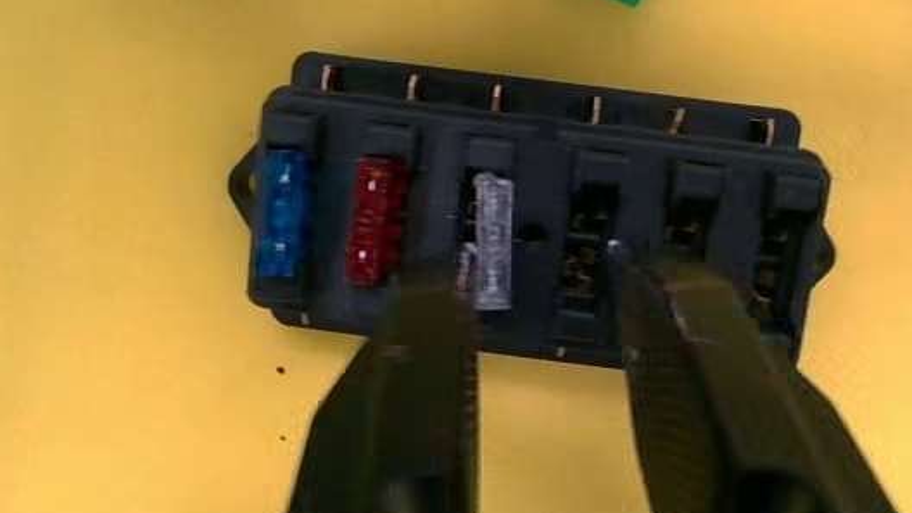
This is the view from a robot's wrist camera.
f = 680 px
The real-world length of the red fuse at <382, 177> comes to approximately 20 mm.
The overall length of the blue fuse at <285, 182> works out to 19 mm.
